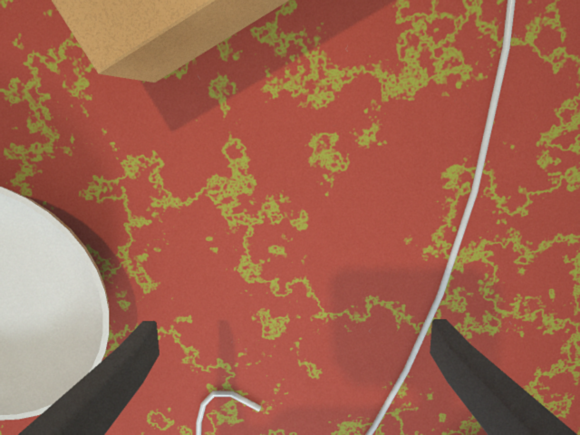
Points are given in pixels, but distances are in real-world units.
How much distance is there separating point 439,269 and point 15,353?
246 mm

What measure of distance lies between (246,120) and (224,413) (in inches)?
6.98

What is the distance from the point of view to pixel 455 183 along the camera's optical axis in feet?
0.716

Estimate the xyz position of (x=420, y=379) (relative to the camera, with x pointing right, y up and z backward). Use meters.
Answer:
(0.078, -0.097, -0.250)

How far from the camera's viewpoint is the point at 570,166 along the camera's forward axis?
0.707 feet

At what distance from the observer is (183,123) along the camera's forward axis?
211mm

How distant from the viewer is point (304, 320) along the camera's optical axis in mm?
240

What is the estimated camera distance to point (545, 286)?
0.766 ft

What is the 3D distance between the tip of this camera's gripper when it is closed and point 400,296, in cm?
10.5

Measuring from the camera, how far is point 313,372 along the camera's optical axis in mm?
249

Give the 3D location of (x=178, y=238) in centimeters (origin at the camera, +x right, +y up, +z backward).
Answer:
(-6.1, -1.2, -22.8)

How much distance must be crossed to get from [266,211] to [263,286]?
0.144ft

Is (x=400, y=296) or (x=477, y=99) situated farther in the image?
(x=400, y=296)

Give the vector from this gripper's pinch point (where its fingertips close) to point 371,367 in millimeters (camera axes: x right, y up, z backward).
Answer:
(47, -46, -98)

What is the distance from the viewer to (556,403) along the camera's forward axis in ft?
0.832

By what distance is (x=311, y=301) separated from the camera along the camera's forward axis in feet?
0.777

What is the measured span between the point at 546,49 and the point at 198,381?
25.9 centimetres

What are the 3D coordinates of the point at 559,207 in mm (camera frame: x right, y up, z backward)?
(143, 5, -221)

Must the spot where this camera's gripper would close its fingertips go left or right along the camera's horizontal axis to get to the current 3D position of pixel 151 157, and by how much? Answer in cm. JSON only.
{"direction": "left", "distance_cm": 7.3}

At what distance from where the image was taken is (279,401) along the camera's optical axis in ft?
0.836

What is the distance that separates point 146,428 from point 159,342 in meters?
0.062

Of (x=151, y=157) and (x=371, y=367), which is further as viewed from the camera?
(x=371, y=367)

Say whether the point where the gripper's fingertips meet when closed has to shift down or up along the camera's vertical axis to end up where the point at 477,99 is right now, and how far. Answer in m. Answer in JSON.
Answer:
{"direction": "up", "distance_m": 0.102}

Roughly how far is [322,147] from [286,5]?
0.225 feet
